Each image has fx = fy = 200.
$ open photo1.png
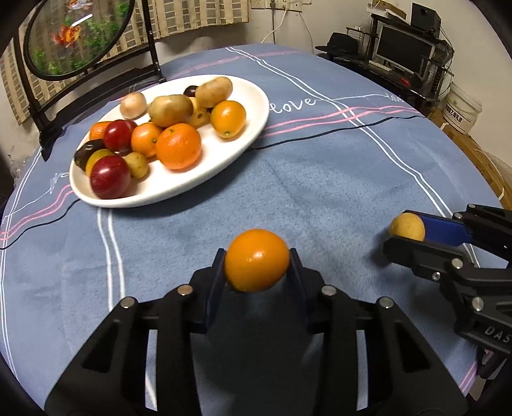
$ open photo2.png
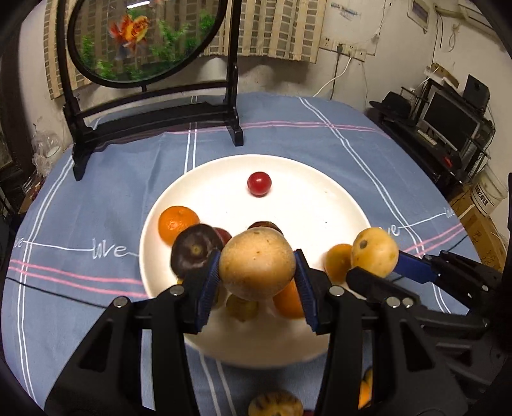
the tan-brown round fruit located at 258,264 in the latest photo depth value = 9.6 cm
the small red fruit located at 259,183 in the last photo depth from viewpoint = 24.6 cm
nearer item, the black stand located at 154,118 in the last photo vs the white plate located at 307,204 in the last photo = the white plate
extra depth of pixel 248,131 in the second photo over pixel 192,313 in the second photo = 31.7 cm
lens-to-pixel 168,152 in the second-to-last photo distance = 15.4 cm
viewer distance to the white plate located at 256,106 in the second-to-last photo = 20.5 cm
